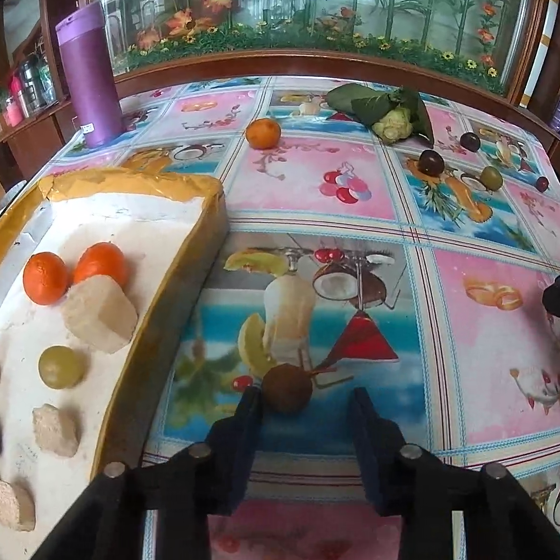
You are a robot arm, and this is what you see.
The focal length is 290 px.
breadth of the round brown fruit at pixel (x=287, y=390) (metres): 0.021
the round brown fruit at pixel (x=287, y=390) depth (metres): 0.113
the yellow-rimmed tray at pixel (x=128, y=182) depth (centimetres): 15.4
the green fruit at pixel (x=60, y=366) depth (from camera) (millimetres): 107
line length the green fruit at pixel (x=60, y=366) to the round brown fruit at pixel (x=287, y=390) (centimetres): 11.6
